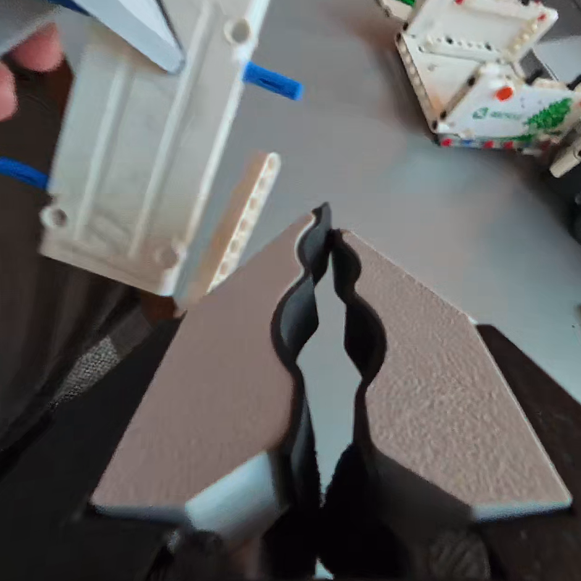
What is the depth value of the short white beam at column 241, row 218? 15.5 centimeters
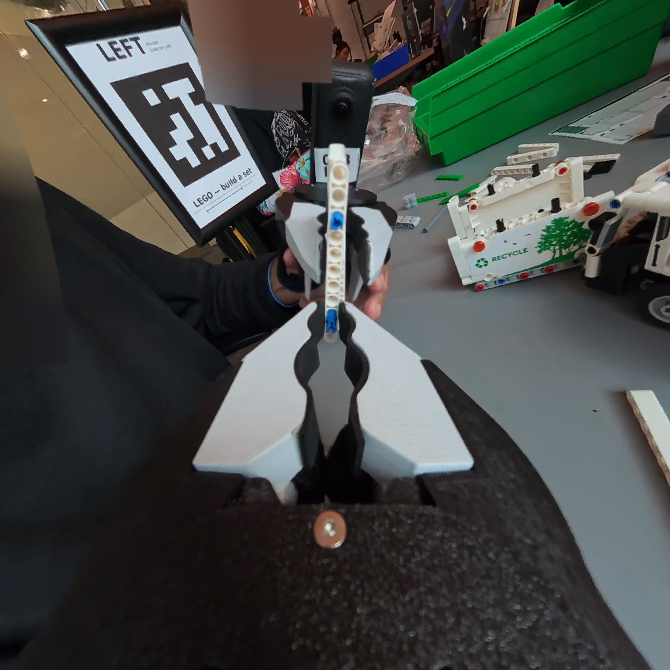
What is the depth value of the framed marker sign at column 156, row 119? 45.4 centimeters
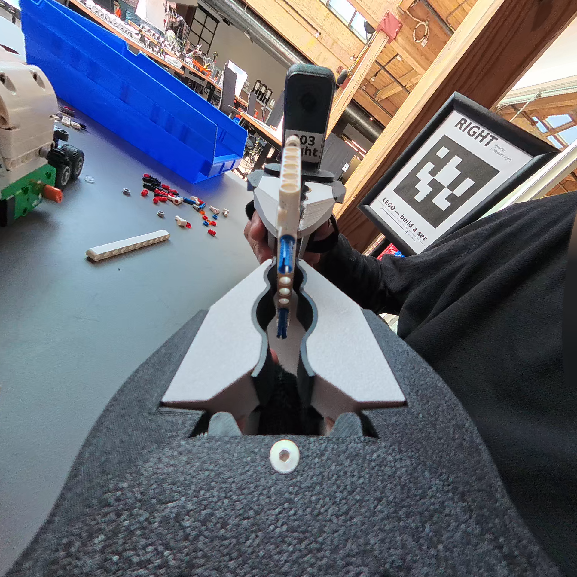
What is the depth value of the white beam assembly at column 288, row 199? 8.9 centimeters
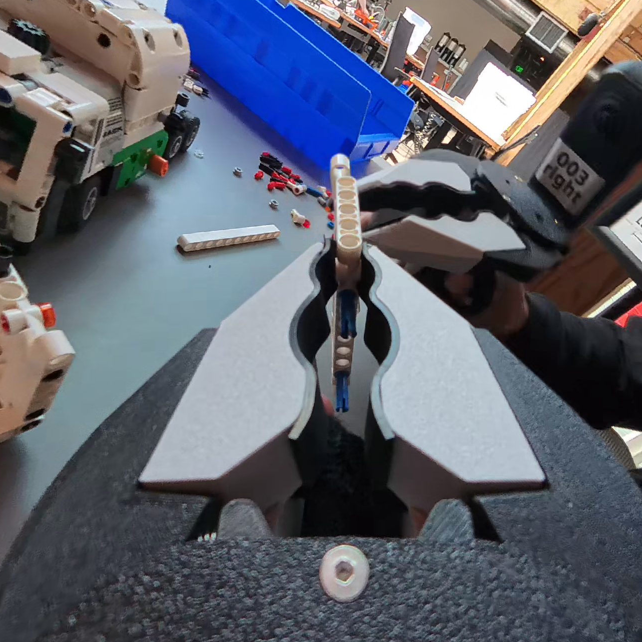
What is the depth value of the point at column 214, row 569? 5.4 centimeters
